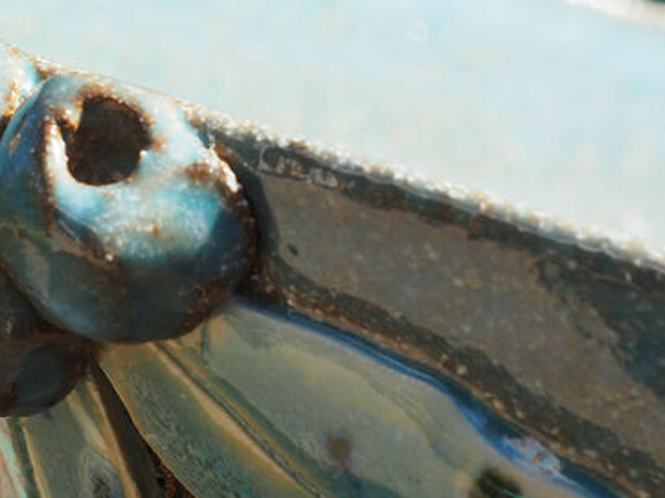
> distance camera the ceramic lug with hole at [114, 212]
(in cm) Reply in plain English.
The z-distance from the camera to the ceramic lug with hole at [114, 212] is 10.1 cm.
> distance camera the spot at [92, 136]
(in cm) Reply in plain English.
The z-distance from the camera to the spot at [92, 136] is 10.5 cm.
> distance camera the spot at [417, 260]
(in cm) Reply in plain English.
The z-distance from the camera to the spot at [417, 260] is 9.9 cm.
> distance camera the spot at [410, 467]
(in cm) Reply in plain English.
The z-distance from the camera to the spot at [410, 467] is 10.3 cm.
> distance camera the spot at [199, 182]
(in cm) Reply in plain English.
The z-distance from the camera to the spot at [199, 182] is 10.3 cm.
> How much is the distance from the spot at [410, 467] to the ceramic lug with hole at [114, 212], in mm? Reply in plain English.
The vector from the spot at [410, 467] to the ceramic lug with hole at [114, 212] has a length of 20 mm.
